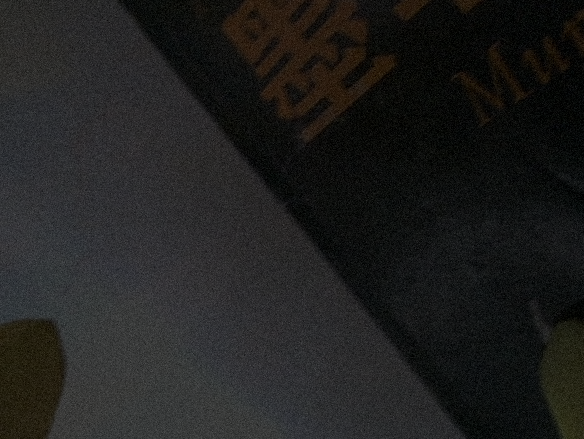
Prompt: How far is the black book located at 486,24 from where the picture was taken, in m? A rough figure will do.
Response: 0.08 metres

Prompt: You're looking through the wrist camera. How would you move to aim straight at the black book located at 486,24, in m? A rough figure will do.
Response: right by 0.03 metres; up by 0.05 metres

